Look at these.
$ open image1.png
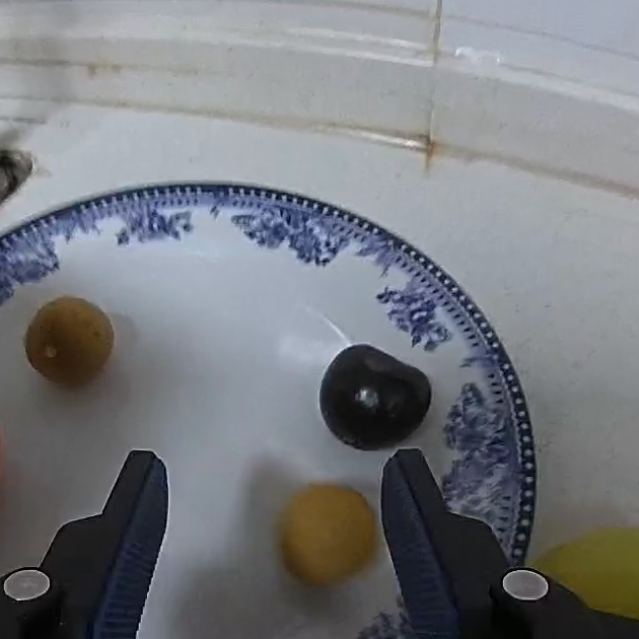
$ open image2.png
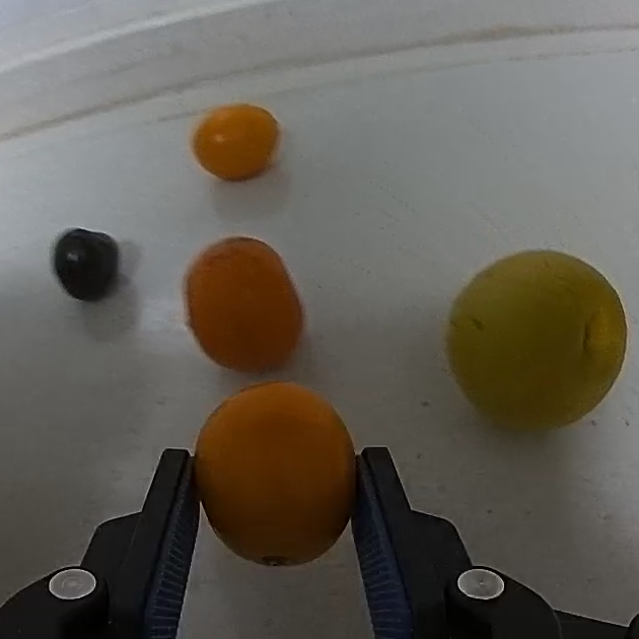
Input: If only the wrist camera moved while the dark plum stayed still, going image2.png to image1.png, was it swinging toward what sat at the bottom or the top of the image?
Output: The top.
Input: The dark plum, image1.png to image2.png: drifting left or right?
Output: Left.
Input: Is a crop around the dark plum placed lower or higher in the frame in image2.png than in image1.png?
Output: Higher.
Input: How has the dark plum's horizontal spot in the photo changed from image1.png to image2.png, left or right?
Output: Left.
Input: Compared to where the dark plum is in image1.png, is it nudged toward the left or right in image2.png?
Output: Left.
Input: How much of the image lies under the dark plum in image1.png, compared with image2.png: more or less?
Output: Less.
